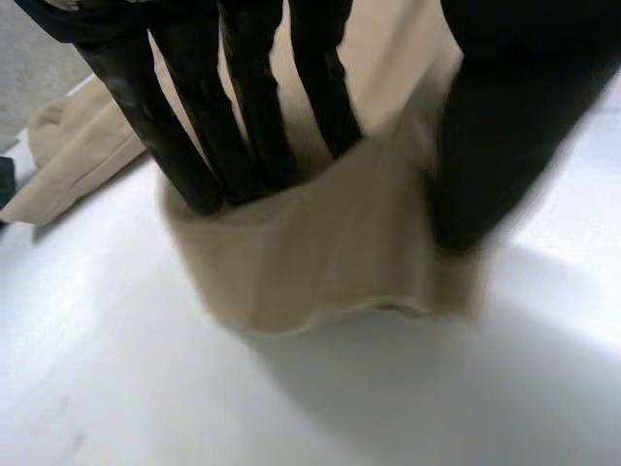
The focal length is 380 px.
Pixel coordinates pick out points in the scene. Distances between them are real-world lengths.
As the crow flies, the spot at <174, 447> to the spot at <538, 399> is 121 mm.
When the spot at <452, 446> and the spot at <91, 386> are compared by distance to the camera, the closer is the spot at <452, 446>.
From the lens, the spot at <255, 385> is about 137 mm away.
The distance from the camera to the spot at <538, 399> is 105 mm.
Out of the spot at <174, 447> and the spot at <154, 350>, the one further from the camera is the spot at <154, 350>.
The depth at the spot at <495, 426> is 105 mm.
